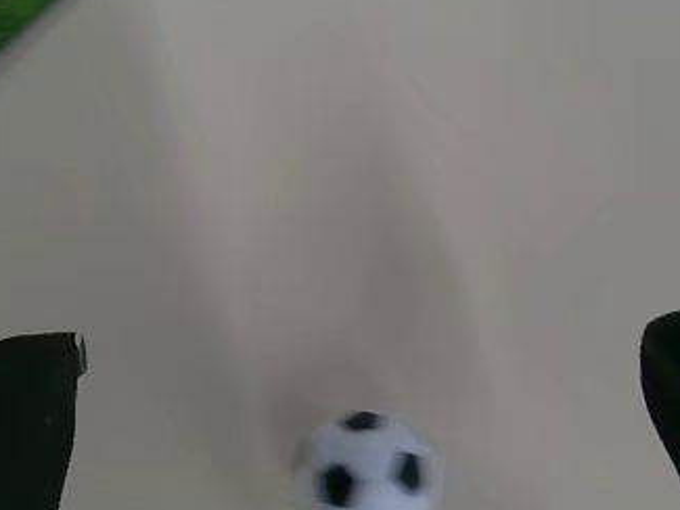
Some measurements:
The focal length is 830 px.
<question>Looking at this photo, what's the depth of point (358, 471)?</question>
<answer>122 mm</answer>
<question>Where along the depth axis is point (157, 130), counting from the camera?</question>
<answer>180 mm</answer>
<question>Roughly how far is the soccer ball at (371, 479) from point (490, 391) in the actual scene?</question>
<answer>37 mm</answer>
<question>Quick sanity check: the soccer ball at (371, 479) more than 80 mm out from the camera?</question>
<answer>yes</answer>
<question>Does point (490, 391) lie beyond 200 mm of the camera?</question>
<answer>no</answer>
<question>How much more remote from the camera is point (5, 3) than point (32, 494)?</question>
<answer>114 mm</answer>
